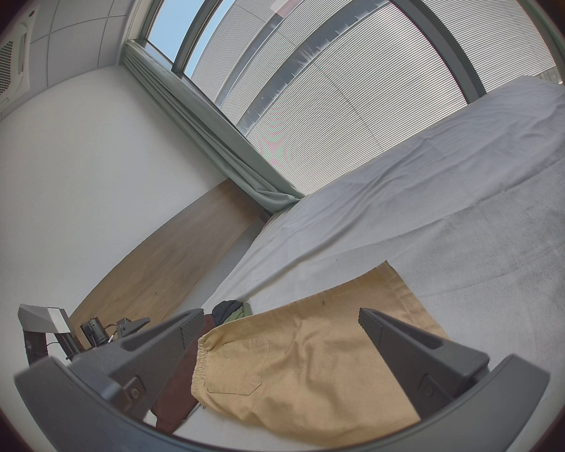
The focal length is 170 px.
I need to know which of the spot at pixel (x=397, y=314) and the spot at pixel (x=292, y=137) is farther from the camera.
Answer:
the spot at pixel (x=292, y=137)
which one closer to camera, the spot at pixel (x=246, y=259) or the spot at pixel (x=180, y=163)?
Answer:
the spot at pixel (x=246, y=259)
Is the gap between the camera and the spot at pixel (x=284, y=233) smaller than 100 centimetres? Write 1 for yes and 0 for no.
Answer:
1
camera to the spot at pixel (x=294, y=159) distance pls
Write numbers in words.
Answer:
one hundred nine centimetres
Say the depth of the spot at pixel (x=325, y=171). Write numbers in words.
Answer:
one hundred six centimetres
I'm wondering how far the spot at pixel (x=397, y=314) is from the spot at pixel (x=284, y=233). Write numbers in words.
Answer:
sixty-six centimetres
